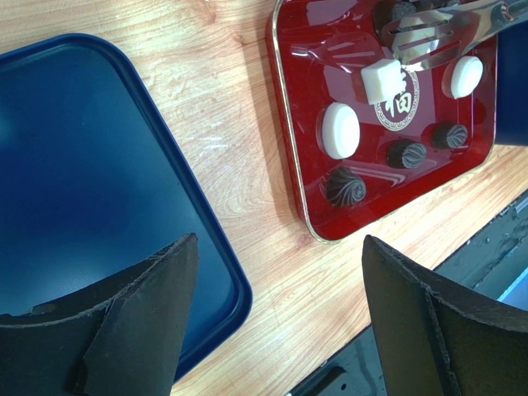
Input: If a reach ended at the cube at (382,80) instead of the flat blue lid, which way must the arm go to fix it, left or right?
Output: left
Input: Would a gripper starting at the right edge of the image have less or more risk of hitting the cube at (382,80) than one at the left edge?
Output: more
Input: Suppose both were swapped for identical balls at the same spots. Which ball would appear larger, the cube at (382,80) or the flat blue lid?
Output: the flat blue lid
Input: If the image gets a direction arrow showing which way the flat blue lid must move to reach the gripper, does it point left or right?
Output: right
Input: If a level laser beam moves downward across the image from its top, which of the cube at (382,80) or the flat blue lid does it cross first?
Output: the cube
